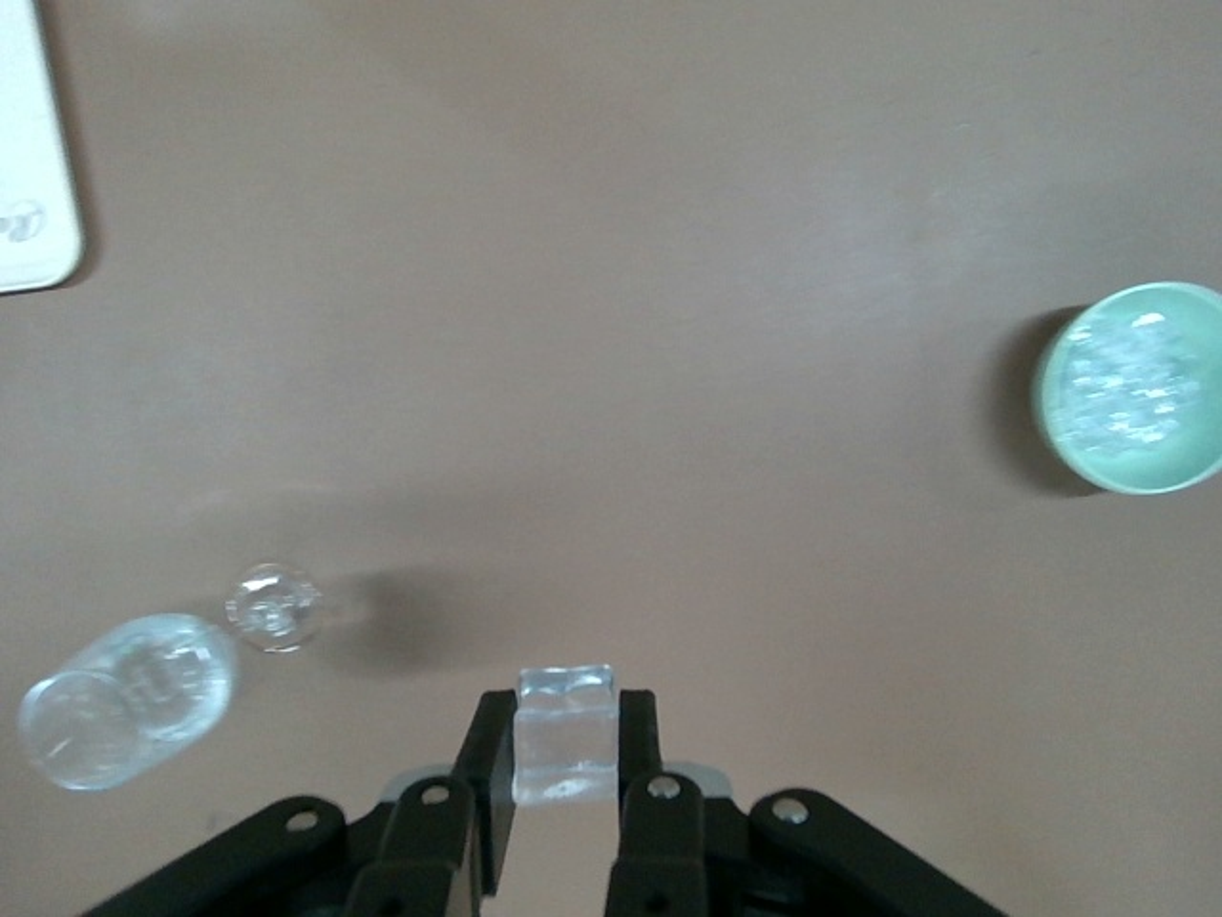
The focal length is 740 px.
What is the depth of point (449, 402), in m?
0.532
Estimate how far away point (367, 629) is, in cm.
55.3
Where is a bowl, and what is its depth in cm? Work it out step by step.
Pixel: (1127, 392)
Edge pixels: (1127, 289), (1127, 493)
Span in pixels = 493 - 289 = 204 px
Real span ~ 13.4 cm
Distance from the camera = focal length * real span / span in pixels = 740 * 13.4 / 204 = 48.6 cm
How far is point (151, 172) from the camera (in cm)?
51.7
